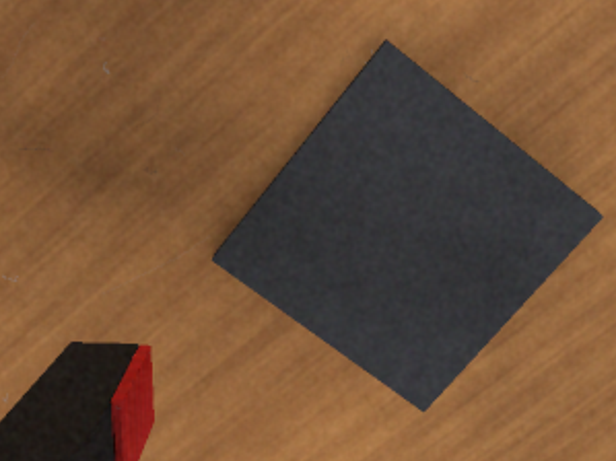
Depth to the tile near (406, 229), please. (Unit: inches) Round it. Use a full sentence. Looking through the camera, the tile near (406, 229) is about 7 inches away.
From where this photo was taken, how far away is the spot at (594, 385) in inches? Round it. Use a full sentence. The camera is separated from the spot at (594, 385) by 7 inches.
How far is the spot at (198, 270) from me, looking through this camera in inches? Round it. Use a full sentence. From where the picture was taken, the spot at (198, 270) is about 7 inches away.
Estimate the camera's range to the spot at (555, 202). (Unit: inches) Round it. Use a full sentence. The range from the camera to the spot at (555, 202) is 7 inches.
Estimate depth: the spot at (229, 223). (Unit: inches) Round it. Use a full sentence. Looking through the camera, the spot at (229, 223) is about 7 inches away.
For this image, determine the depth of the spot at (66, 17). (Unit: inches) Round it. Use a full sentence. In camera coordinates, the spot at (66, 17) has a depth of 6 inches.
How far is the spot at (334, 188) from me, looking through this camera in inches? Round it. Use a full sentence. The spot at (334, 188) appears at a camera distance of 7 inches.
